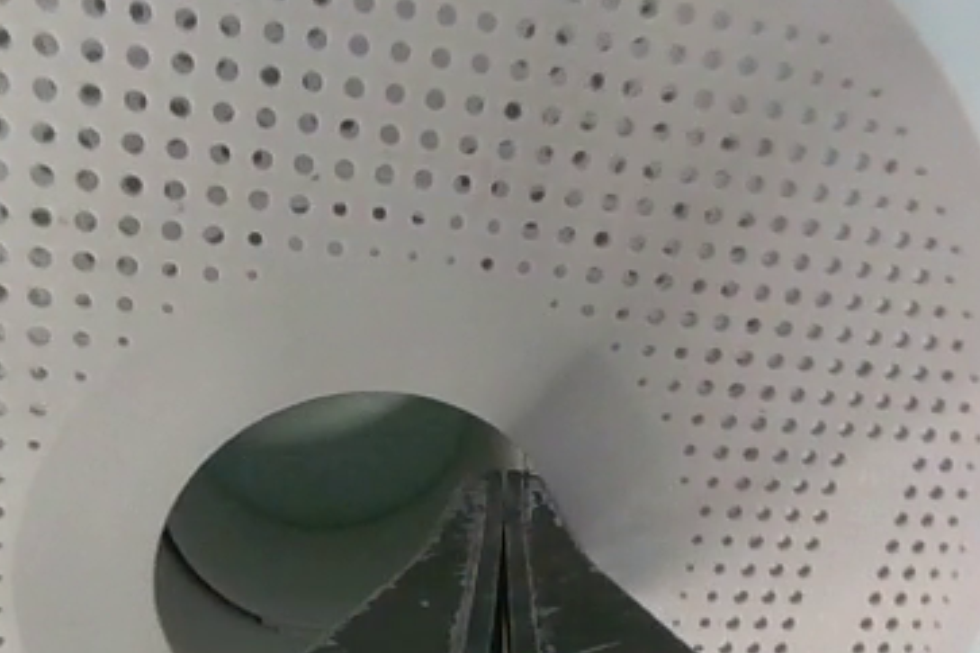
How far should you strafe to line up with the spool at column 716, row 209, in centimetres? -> Right: 2.8 centimetres.
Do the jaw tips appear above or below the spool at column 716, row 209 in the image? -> Below.
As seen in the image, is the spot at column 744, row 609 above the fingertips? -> No.
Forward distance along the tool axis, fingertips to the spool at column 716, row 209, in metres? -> 0.021 metres.
